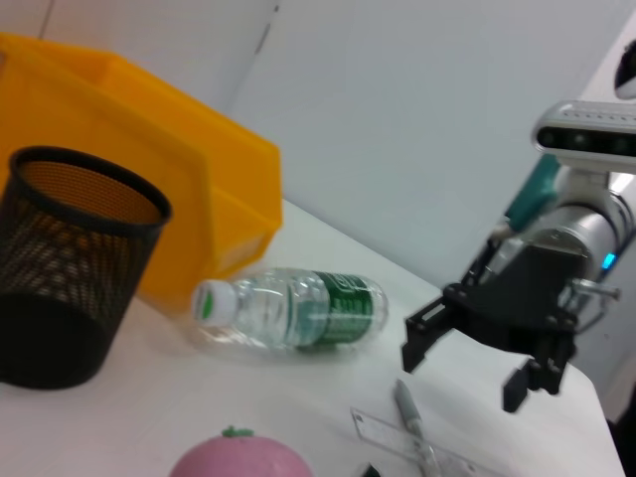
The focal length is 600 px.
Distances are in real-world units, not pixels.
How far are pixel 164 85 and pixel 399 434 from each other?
35.8 cm

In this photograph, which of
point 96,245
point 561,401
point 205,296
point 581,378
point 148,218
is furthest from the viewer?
point 581,378

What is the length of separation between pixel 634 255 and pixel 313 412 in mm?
1753

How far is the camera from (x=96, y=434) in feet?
1.007

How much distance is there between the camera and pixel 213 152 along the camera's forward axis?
21.25 inches

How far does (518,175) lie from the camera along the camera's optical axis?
0.766 meters

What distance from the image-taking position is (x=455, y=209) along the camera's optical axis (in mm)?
795

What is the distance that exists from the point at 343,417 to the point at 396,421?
50 mm

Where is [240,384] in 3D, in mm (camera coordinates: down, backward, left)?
(95, -402, 47)

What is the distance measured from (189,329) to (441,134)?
0.480m

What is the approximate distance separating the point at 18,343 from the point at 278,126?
0.601 metres

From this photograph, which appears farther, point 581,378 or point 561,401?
point 581,378

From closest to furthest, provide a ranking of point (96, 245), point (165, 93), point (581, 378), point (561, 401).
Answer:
1. point (96, 245)
2. point (165, 93)
3. point (561, 401)
4. point (581, 378)

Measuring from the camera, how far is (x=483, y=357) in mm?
654

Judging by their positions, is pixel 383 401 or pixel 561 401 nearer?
pixel 383 401

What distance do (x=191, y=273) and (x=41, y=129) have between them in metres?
0.152

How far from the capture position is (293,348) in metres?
0.478

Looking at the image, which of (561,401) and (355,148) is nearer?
(561,401)

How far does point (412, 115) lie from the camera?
0.792 m

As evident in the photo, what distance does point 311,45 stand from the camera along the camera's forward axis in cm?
82.0

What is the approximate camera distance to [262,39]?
0.843m

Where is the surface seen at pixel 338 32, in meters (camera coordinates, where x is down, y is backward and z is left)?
(-0.277, -0.805, -0.036)

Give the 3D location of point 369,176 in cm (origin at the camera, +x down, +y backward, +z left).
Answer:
(-8.9, -82.5, -7.9)
